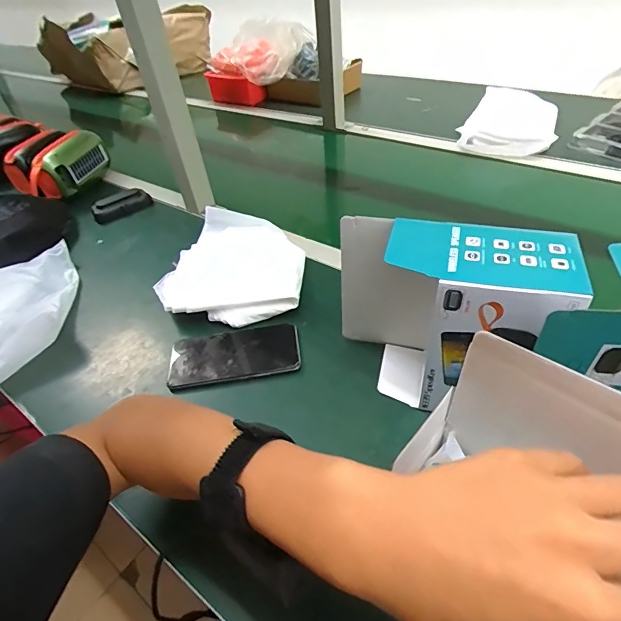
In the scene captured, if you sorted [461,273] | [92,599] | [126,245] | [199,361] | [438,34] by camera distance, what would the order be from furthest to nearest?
[438,34]
[92,599]
[126,245]
[199,361]
[461,273]

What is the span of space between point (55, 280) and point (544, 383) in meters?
0.680

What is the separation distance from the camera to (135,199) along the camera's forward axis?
2.668ft

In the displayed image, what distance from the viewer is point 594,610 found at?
14.3 centimetres

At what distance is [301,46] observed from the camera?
1.161 metres

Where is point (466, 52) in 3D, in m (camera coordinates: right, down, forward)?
(0.658, -1.087, 1.702)

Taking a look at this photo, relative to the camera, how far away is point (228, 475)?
233mm

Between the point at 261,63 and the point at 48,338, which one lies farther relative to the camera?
the point at 261,63

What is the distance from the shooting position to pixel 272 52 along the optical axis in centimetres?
112.9

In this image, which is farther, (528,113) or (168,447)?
(528,113)

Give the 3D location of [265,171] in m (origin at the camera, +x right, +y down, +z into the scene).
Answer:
(-0.143, -0.438, 1.277)

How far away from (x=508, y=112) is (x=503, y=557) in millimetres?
987

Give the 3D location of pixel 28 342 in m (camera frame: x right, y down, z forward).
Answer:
(-0.357, 0.041, 0.512)

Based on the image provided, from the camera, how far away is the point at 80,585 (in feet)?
3.397

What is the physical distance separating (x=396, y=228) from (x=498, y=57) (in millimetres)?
1863

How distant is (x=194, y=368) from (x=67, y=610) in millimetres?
984

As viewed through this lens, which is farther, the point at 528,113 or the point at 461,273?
the point at 528,113

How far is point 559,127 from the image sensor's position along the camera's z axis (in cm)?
84.6

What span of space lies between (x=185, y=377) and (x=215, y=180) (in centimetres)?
91.2

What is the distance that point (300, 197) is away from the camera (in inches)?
52.39

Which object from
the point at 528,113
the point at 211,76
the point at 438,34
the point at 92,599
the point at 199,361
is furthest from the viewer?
the point at 438,34

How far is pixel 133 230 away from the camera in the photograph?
0.756 m

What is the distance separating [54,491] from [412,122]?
1141 millimetres
